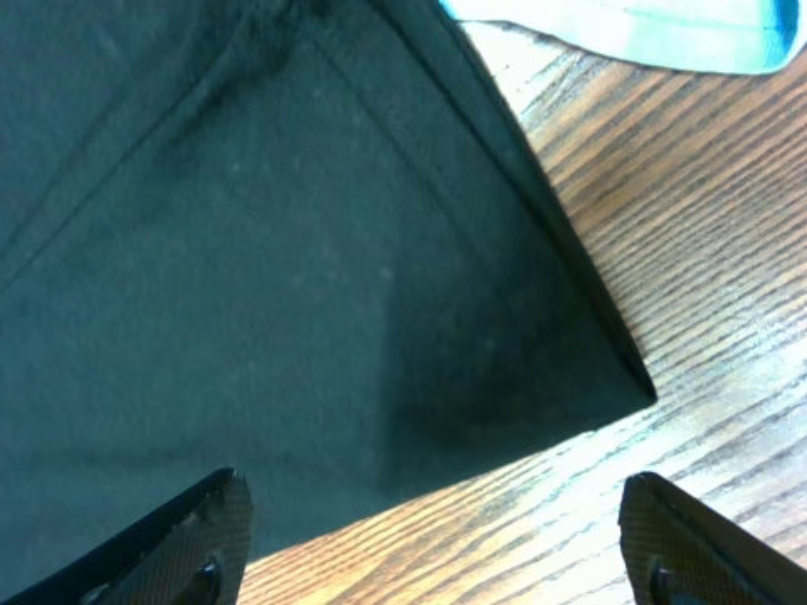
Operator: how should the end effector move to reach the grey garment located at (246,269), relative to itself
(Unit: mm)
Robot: Estimate: 56 millimetres to the left, 12 millimetres up and 80 millimetres forward.
